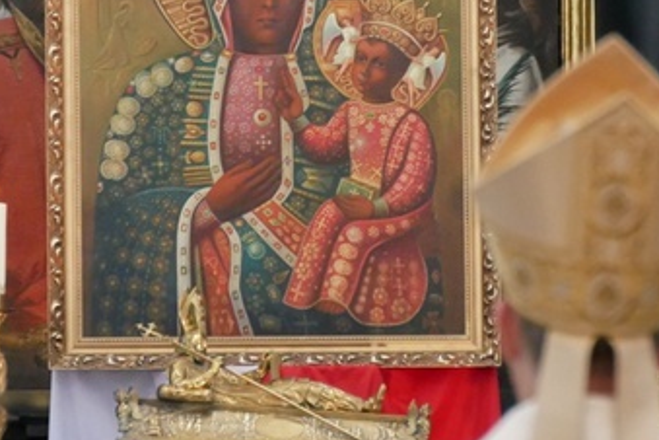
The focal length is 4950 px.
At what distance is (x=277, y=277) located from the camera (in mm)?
16127

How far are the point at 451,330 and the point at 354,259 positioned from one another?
48 centimetres

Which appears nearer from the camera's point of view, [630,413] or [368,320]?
[630,413]

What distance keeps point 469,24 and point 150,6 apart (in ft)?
3.41

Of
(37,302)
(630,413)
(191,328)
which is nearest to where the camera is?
(630,413)

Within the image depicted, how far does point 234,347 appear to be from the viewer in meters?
15.7

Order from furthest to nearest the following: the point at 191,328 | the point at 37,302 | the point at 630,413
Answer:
the point at 37,302 → the point at 191,328 → the point at 630,413

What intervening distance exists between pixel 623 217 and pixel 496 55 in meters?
10.6

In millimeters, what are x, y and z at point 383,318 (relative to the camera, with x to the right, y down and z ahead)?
(175, 315, 15900)

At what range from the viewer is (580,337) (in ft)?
20.0

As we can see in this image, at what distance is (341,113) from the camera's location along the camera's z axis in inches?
641

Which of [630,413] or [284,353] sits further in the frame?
[284,353]

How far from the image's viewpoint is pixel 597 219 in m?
6.19

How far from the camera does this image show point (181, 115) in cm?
1613

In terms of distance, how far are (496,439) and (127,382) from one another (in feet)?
31.8

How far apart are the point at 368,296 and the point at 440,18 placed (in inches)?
36.5

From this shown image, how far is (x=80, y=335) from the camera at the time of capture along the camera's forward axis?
15.6m

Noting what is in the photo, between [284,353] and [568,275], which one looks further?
[284,353]

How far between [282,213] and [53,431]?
3.68 ft

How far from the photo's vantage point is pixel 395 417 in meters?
14.3

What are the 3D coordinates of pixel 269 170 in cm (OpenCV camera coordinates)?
(-20, -16, 1636)

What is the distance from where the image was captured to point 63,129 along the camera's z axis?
1577cm

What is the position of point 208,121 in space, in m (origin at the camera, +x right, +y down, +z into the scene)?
(-0.39, -0.32, 16.20)
